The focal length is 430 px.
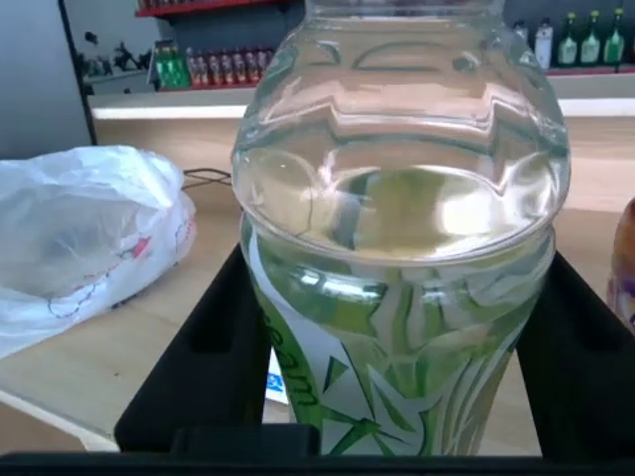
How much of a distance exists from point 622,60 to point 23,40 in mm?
1974

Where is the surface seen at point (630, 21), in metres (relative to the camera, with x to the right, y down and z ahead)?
(1.234, -0.857, 1.583)

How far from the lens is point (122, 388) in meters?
0.419

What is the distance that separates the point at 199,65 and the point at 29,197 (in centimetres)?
186.4

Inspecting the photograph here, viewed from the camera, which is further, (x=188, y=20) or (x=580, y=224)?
(x=188, y=20)

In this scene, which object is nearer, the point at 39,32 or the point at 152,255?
the point at 152,255

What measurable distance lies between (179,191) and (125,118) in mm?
379

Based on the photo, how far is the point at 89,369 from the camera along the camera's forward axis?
17.75 inches

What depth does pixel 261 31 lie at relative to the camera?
2291mm

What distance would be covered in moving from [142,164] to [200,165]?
0.916 feet

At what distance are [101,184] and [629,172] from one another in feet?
2.375

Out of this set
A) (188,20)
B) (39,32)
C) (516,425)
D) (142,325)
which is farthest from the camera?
(188,20)

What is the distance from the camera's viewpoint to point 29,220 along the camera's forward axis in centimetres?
66.4

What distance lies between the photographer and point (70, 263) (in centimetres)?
67.6

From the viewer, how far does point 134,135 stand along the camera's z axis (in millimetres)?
936

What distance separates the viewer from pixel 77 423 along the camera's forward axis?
39.2 cm

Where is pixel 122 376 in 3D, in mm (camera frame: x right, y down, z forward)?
(-185, 133, 432)

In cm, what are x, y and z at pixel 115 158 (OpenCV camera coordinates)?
(-28.2, -11.3, 63.8)

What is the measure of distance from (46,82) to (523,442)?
92.2 cm

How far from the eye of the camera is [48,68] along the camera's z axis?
2.657 ft

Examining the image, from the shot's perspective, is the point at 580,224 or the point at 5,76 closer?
the point at 580,224

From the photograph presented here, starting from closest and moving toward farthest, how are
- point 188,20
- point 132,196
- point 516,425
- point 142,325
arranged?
point 516,425
point 142,325
point 132,196
point 188,20

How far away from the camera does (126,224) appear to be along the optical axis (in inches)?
27.80
